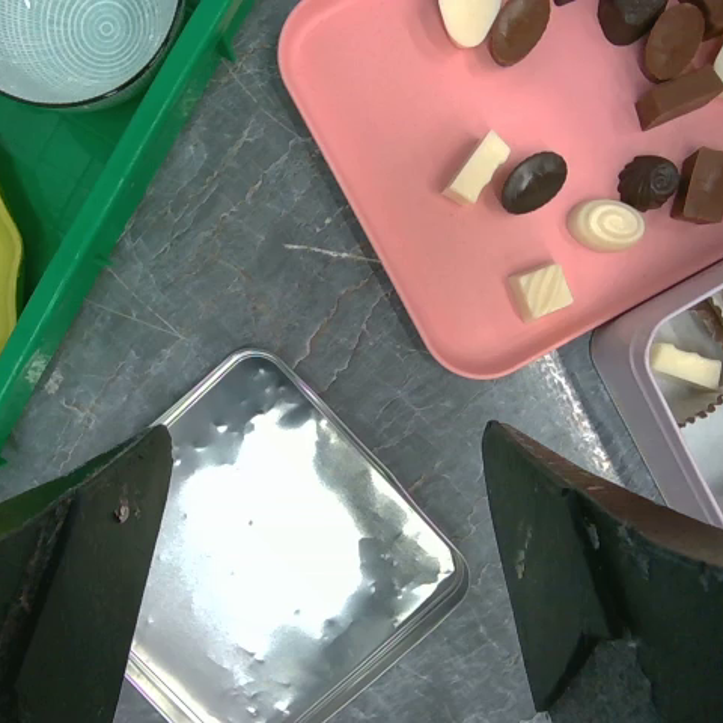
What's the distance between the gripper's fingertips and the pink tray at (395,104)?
22.7 cm

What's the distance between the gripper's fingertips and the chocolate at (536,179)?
21.0 cm

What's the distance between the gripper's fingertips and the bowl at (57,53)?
26.4 cm

